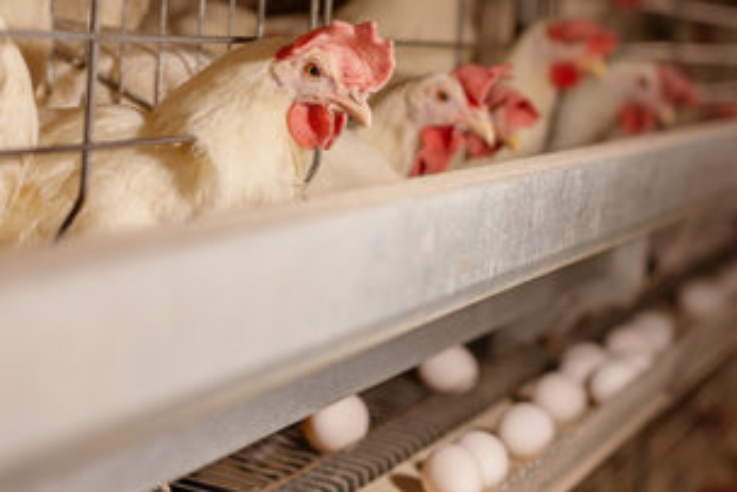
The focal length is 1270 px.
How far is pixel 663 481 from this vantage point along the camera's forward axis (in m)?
3.01

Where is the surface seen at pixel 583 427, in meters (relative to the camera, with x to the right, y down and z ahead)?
(0.24, 0.20, 1.41)

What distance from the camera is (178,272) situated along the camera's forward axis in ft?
1.78

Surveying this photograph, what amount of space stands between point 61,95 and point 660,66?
1.20 meters

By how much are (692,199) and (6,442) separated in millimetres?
1171

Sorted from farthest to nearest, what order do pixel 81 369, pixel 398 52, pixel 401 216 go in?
1. pixel 398 52
2. pixel 401 216
3. pixel 81 369

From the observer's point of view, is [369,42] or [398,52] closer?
[369,42]

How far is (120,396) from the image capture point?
0.51 meters

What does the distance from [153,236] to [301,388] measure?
14.1 inches

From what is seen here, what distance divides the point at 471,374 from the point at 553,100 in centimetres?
45

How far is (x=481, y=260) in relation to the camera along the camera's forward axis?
2.90 feet

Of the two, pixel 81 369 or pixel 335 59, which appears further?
pixel 335 59

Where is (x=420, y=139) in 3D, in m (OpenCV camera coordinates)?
(0.06, -0.12, 1.37)

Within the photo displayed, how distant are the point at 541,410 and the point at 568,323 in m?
0.53

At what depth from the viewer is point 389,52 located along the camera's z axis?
39.9 inches

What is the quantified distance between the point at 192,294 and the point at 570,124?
4.90 feet

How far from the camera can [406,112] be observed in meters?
1.38

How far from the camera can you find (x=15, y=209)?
923mm

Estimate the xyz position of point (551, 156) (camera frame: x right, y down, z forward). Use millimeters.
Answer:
(154, -75, 1069)

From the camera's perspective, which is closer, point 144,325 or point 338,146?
point 144,325

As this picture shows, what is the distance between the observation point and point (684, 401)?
10.6 feet

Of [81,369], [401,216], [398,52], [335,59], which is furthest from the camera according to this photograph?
[398,52]

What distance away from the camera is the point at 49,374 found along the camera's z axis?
477mm
